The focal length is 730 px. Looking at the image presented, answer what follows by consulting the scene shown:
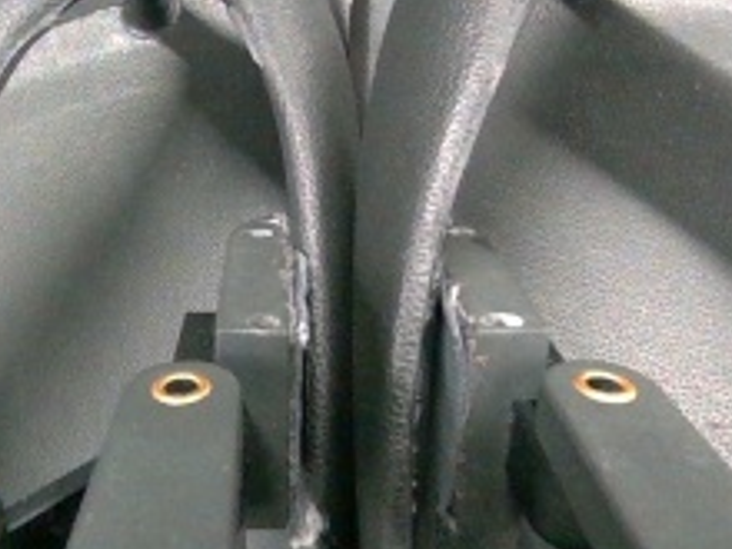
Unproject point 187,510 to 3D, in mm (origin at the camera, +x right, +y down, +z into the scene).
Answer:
(-14, 19, 57)

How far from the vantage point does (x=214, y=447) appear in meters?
0.06

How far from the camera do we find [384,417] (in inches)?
3.44

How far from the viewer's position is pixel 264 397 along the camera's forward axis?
0.260ft

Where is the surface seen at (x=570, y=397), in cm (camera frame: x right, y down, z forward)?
(2.0, 1.2, 7.4)

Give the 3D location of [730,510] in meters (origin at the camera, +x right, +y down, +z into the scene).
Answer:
(0.028, 0.018, 0.061)

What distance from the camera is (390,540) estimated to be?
87 mm

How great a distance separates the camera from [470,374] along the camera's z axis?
79 millimetres

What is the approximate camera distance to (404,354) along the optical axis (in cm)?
8.7

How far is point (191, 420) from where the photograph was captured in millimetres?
67

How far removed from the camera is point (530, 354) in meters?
0.08

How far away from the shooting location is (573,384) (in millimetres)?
76
